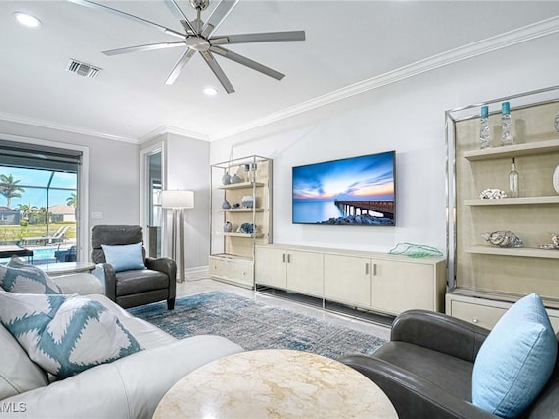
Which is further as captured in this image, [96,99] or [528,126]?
[96,99]

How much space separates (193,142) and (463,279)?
471cm

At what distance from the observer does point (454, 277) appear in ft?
9.06

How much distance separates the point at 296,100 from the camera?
4009 mm

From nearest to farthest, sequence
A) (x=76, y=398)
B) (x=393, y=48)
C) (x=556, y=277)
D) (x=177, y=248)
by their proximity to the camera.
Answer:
(x=76, y=398) < (x=556, y=277) < (x=393, y=48) < (x=177, y=248)

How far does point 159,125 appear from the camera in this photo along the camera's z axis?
198 inches

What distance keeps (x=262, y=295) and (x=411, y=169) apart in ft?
8.04

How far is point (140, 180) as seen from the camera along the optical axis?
588cm

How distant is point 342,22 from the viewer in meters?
2.43

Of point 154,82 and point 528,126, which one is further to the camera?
point 154,82

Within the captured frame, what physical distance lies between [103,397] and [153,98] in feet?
12.7

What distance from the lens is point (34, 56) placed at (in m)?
2.86

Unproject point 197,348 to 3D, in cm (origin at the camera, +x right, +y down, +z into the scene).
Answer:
(-31, 52, 110)

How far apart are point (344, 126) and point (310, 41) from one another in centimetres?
130

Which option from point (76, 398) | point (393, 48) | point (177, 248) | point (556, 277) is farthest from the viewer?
point (177, 248)

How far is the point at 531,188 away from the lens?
8.07 ft

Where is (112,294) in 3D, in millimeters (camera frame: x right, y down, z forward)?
(-1688, 863, 2938)

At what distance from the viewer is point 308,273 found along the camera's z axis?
3.59 meters

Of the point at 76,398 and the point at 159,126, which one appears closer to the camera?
the point at 76,398

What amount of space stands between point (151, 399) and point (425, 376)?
110 centimetres

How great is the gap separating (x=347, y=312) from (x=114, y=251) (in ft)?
9.12

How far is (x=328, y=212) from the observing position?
3.82m

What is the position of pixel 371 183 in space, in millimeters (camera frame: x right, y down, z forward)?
(1052, -300, 3400)
